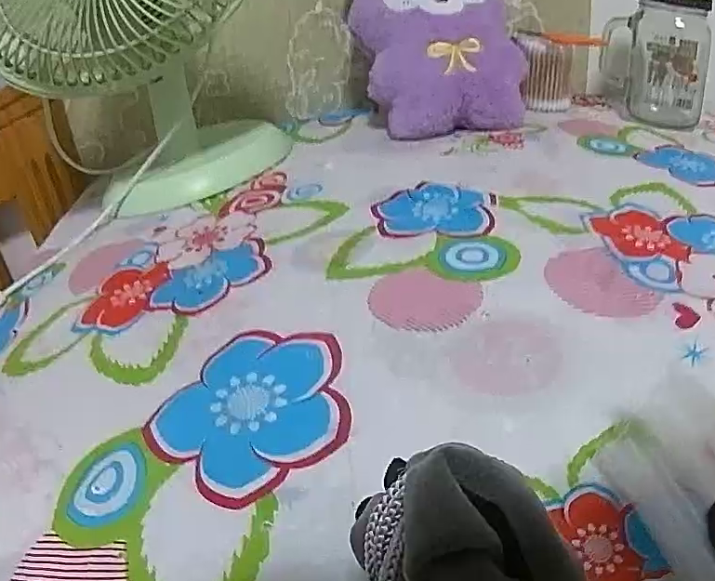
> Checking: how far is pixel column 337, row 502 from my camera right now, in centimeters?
approximately 17.6 centimeters
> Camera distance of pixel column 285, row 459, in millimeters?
approximately 195 millimeters
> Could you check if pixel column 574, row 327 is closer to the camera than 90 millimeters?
no
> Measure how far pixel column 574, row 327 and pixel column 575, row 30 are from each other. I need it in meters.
approximately 0.477 meters
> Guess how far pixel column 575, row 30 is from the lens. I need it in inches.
approximately 22.2 inches
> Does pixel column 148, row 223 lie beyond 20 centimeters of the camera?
yes
